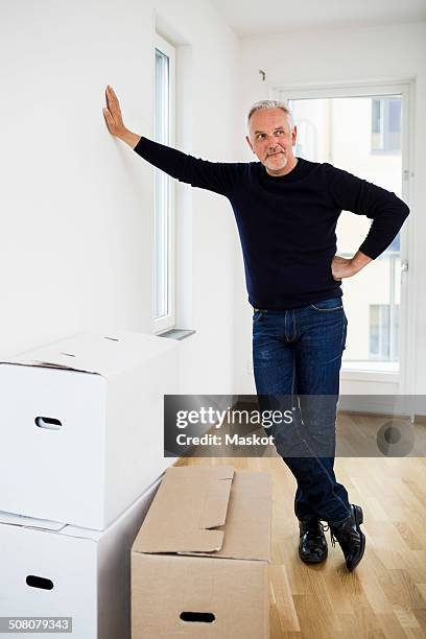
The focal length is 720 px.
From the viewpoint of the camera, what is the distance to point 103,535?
1678 mm

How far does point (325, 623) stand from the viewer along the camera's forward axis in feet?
6.94

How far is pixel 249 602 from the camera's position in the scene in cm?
167

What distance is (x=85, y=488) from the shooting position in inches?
66.6

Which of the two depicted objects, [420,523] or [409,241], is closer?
[420,523]

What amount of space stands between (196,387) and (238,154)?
170 centimetres

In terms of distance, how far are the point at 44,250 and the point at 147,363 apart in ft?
1.58

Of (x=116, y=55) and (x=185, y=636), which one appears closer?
(x=185, y=636)

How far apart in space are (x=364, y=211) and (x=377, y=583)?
4.08 feet

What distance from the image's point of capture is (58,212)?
219 centimetres

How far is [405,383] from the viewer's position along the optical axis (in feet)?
15.4

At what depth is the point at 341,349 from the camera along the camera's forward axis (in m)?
2.52

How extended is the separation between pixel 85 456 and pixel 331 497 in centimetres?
108

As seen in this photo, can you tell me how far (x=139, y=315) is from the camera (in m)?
2.92

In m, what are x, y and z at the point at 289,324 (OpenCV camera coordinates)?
(0.26, 0.02, 2.43)

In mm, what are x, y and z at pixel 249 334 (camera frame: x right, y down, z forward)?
(243, 102, 4855)

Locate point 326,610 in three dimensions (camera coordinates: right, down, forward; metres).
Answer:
(0.34, 0.88, 2.19)

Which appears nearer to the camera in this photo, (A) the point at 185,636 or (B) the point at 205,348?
(A) the point at 185,636

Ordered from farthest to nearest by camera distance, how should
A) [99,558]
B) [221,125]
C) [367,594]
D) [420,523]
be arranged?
[221,125], [420,523], [367,594], [99,558]

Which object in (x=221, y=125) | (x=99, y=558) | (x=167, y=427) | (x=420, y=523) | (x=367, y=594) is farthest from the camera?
(x=221, y=125)

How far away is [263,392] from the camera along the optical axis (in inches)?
99.5

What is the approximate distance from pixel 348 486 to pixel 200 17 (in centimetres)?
250

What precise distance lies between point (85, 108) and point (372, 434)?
9.09 ft
